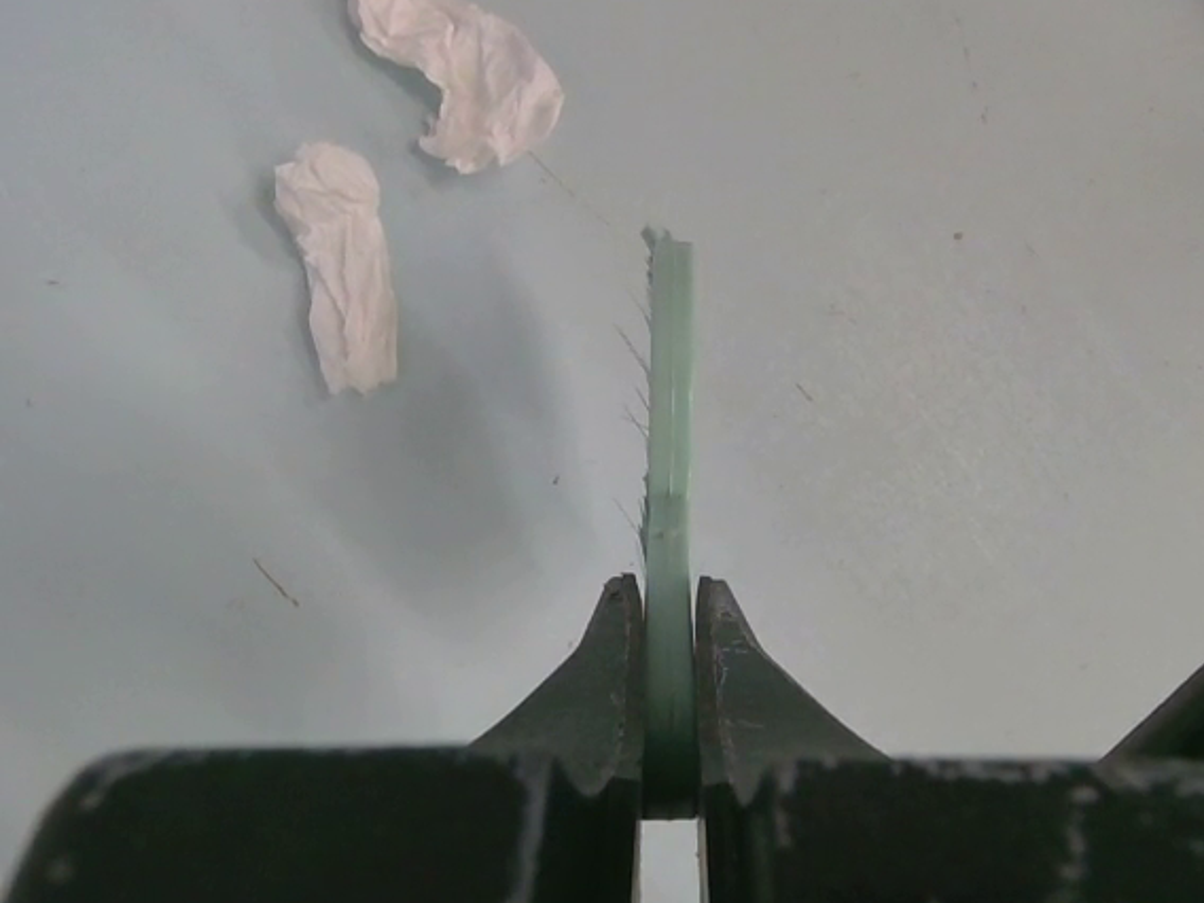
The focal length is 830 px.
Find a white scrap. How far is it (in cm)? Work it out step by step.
Location: (327, 191)
Edge pixels: (319, 142), (356, 390)
Apparent span = √((356 − 319)² + (390 − 142)²) = 251 px
Physical span ≈ 10.2 cm
Distance = focal length × physical span ÷ apparent span = 830 × 10.2 ÷ 251 = 33.7 cm
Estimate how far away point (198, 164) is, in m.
0.33
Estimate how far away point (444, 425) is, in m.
0.35
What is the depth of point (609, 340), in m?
0.36
